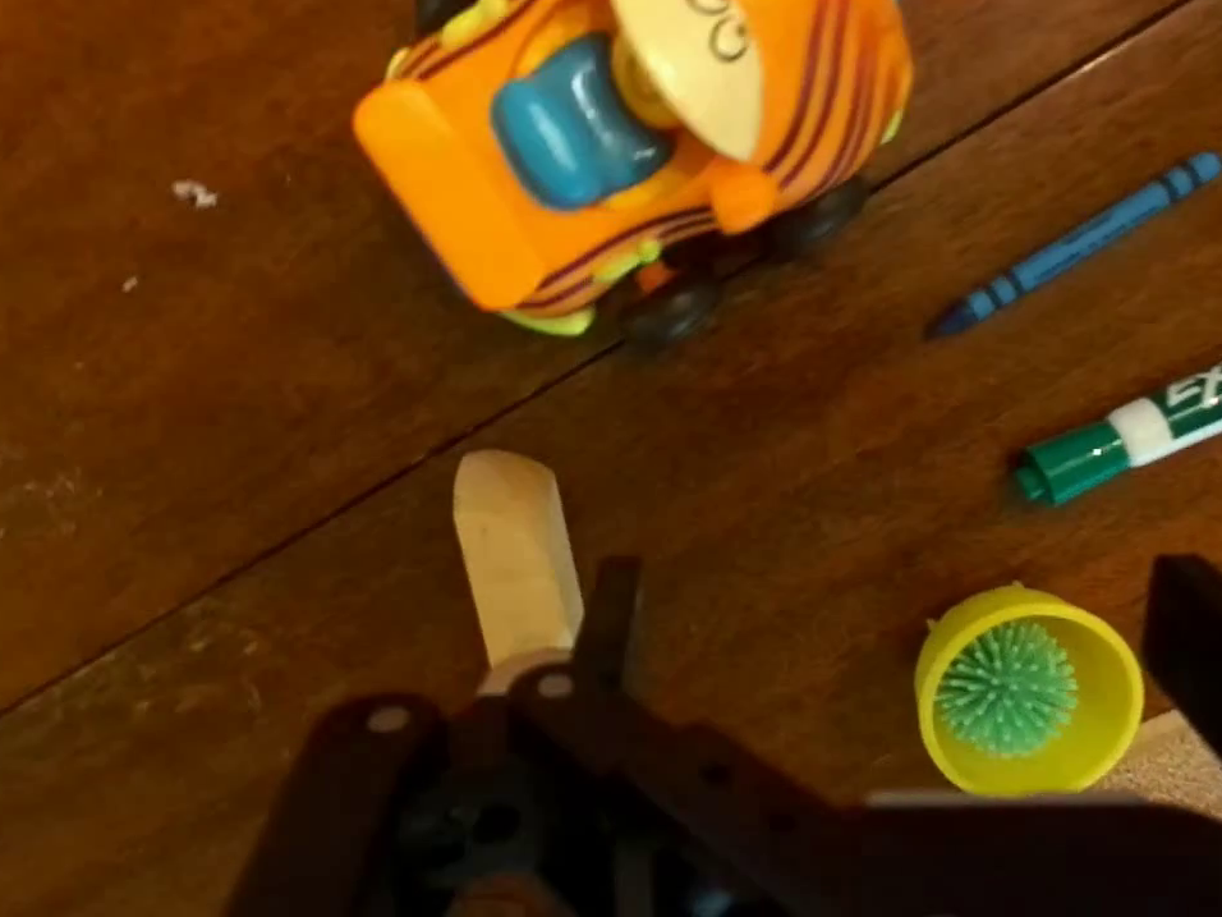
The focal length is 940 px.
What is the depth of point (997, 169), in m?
0.249
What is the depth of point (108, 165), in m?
0.246
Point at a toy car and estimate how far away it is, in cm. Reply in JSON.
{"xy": [591, 128], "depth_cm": 18.9}
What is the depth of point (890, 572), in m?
0.278
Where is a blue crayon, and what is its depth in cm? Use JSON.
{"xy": [1198, 170], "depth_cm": 24.4}
